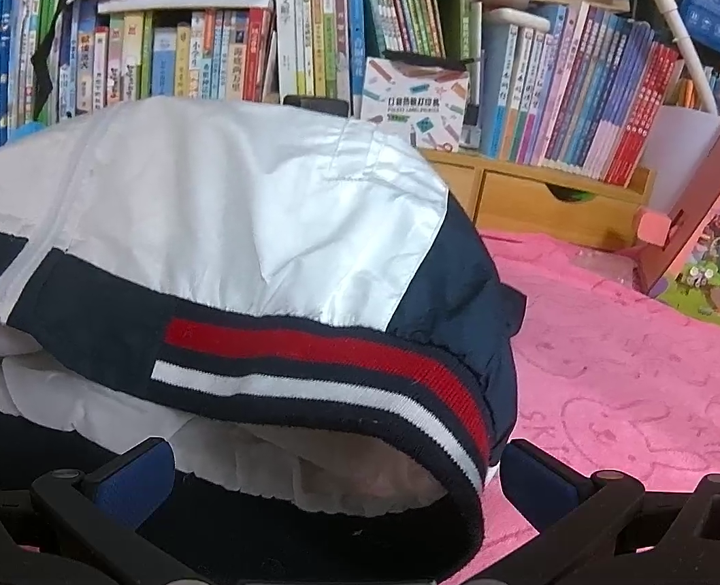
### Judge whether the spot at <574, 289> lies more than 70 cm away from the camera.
no

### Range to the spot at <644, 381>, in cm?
34.3 cm

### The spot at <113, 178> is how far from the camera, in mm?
230 mm

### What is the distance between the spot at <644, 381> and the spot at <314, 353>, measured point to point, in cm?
28.8 cm

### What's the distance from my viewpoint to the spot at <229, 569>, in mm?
161 mm

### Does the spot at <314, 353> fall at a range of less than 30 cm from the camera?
yes

